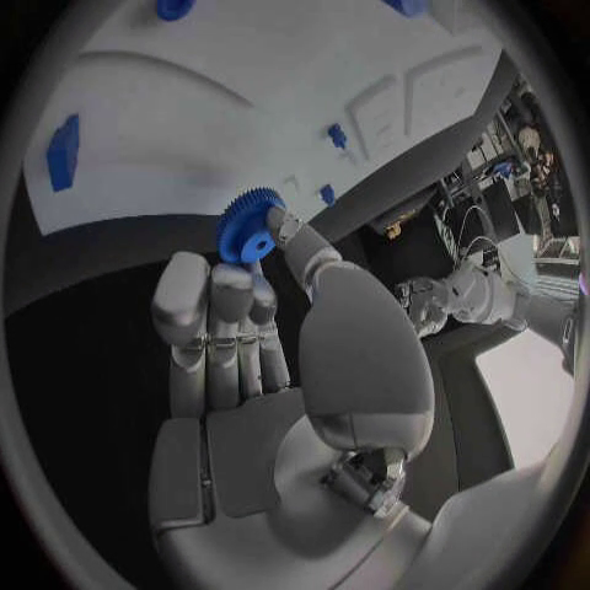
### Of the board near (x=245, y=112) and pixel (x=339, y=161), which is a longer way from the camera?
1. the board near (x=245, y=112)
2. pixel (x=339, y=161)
2

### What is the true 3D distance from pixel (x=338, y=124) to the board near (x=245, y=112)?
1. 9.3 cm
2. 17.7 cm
1

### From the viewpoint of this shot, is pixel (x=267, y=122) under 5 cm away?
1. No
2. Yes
1

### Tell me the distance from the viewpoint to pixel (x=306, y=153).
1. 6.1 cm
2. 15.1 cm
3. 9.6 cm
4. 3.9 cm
2

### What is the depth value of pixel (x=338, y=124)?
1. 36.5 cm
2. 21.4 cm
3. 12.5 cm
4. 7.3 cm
3

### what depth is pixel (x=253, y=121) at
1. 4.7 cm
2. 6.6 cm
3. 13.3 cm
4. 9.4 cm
4

